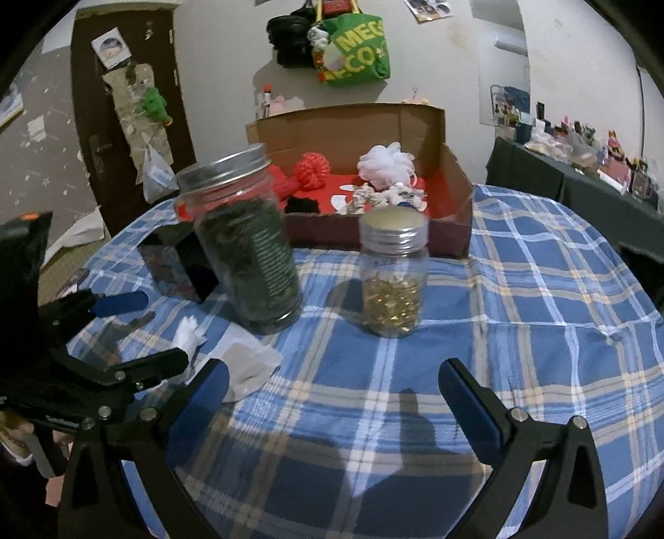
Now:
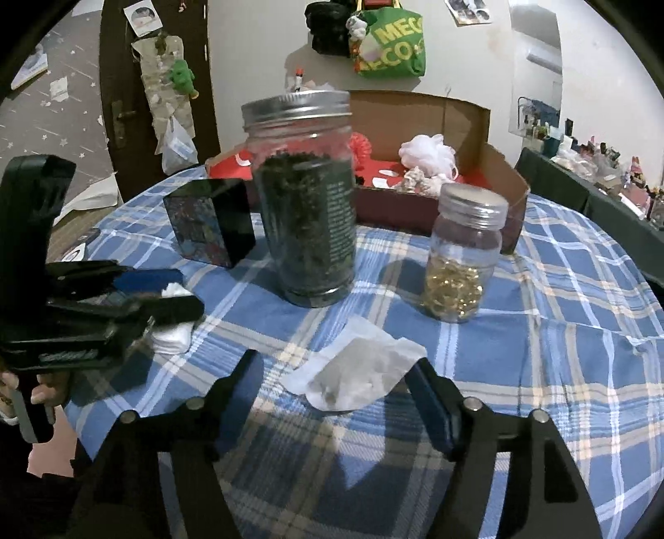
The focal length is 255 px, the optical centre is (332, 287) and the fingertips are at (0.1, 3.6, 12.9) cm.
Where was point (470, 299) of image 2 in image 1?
[404, 315]
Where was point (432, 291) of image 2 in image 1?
[368, 311]
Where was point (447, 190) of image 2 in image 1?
[367, 222]
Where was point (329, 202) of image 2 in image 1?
[257, 248]
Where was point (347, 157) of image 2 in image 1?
[272, 202]
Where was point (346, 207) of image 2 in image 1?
[276, 249]
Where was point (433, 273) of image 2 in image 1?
[369, 294]
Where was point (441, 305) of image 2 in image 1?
[379, 323]
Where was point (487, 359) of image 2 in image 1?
[426, 370]
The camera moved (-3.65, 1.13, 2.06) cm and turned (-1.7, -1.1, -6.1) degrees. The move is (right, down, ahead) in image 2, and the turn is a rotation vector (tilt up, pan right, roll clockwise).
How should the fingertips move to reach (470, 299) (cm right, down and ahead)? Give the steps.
In image 1: (404, 315)
Lens distortion: too large to triangulate
Estimated depth: about 13.9 cm
Right of the camera: about 8.4 cm
Down from the camera: about 0.7 cm
Offset = (right, down, depth) - fingertips = (8.4, 0.7, 13.9) - (0.1, 3.6, 12.9) = (8.3, -2.9, 1.0) cm
Would the fingertips close on that exact spot? no
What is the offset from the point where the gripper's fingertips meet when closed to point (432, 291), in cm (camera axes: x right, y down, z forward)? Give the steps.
In image 1: (368, 311)
Lens distortion: too large to triangulate
Estimated depth: about 15.1 cm
Right of the camera: about 6.2 cm
Down from the camera: about 0.2 cm
Offset = (right, down, depth) - fingertips = (6.2, 0.2, 15.1) - (0.1, 3.6, 12.9) = (6.1, -3.4, 2.2) cm
Would the fingertips close on that exact spot? no
